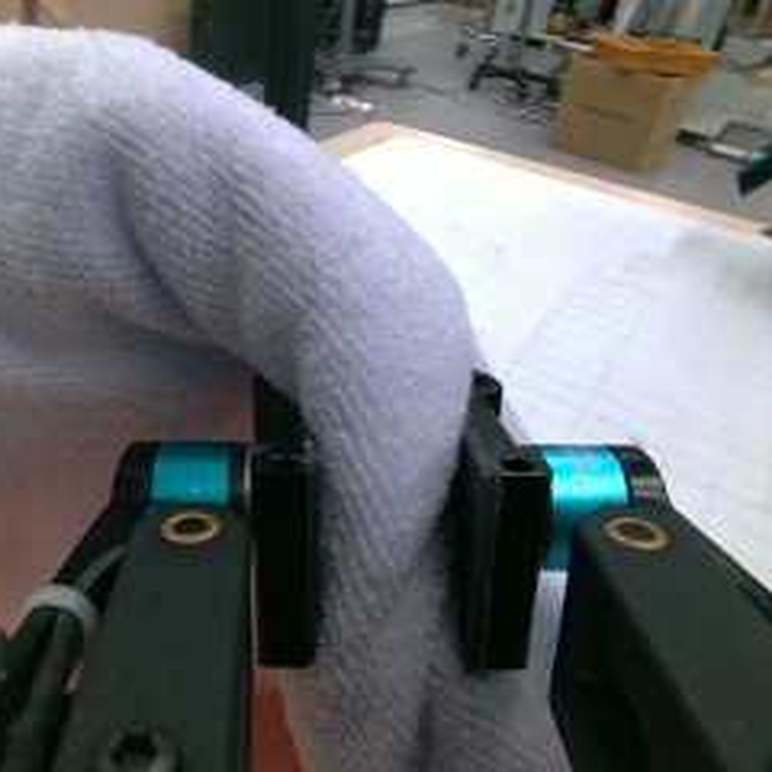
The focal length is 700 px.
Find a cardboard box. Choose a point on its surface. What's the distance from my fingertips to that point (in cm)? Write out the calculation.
Where the fingertips would meet: pixel (362, 432), depth ≈ 11.4 cm
Cardboard box: pixel (622, 107), depth ≈ 268.1 cm
Forward = object depth - fingertip depth = 268.1 - 11.4 = 256.7 cm
Right of the fingertips ≈ 122.3 cm
Down from the fingertips ≈ -108.2 cm
Straight-line distance = sqrt(forward^2 + right^2 + down^2) = sqrt(256.7^2 + 122.3^2 + (-108.2)^2) = 304.2 cm
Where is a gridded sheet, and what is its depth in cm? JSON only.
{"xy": [686, 342], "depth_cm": 45.5}
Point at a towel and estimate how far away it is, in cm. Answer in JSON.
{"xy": [78, 242], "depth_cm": 8.4}
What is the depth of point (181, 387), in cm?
9.7
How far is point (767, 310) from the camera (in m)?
0.51
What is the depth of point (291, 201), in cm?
7.9
